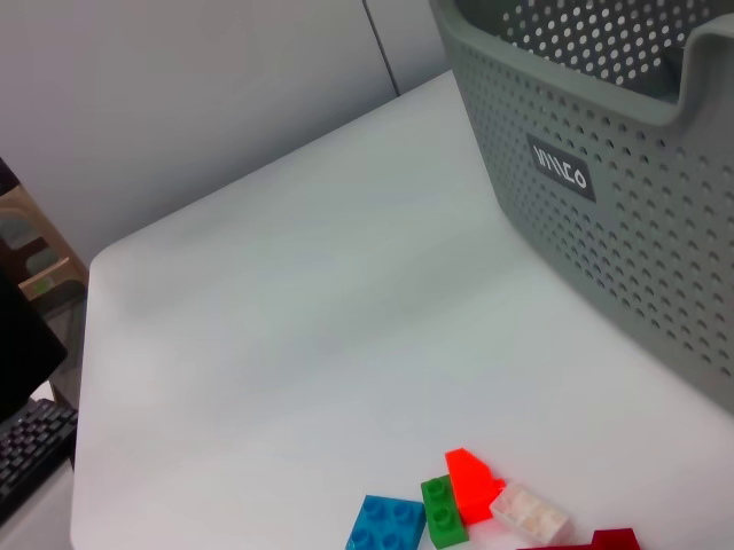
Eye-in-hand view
The black keyboard near (29, 458) is at a depth of 0.796 m.
The surface at (632, 155) is at a depth of 0.261 m.
The plain white table near (286, 332) is at a depth of 0.488 m.
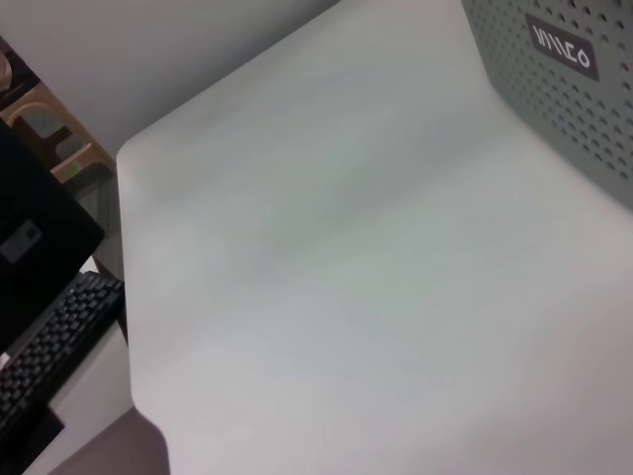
The keyboard near (40, 346) is at a depth of 0.829 m.
The surface at (498, 159) is at a depth of 0.408 m.
The surface at (238, 68) is at a depth of 0.690 m.
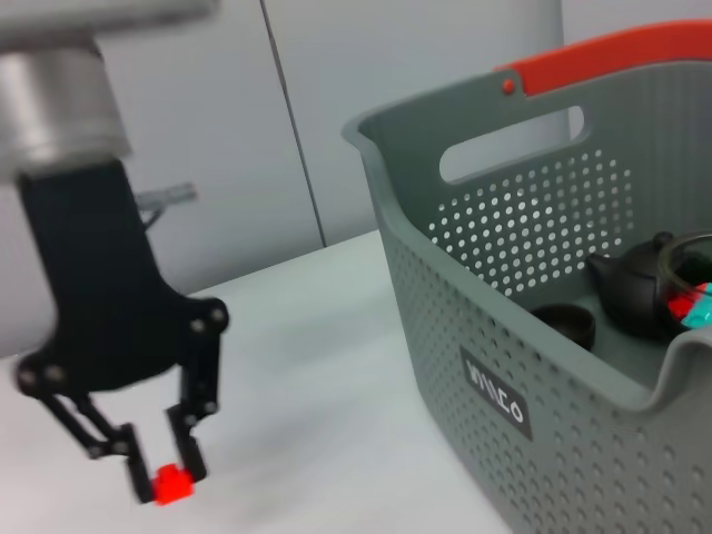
The red block near (174, 484) is at a depth of 0.352 m.
The bin near (533, 367) is at a depth of 0.250 m.
The surface at (102, 333) is at a depth of 0.305 m.
